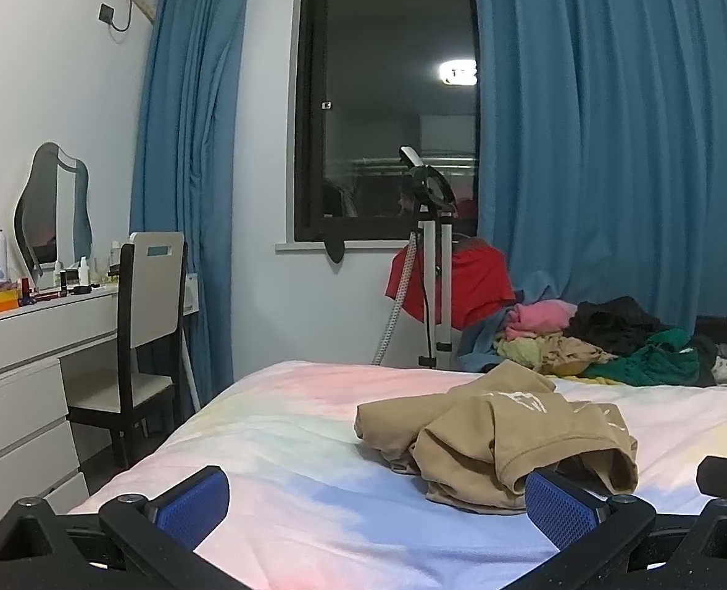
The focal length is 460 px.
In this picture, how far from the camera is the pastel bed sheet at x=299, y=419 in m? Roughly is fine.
The pastel bed sheet at x=299, y=419 sits about 0.6 metres away.
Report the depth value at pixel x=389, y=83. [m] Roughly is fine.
Looks like 1.8 metres.
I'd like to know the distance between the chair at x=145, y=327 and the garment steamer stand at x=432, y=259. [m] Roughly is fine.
Estimated: 0.9 metres.
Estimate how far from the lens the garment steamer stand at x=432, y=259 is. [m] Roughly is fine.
The garment steamer stand at x=432, y=259 sits about 1.2 metres away.
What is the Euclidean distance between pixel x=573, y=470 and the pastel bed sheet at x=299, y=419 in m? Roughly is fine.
Around 0.4 metres.
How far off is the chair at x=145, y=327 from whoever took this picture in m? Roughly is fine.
I'd estimate 1.3 metres.
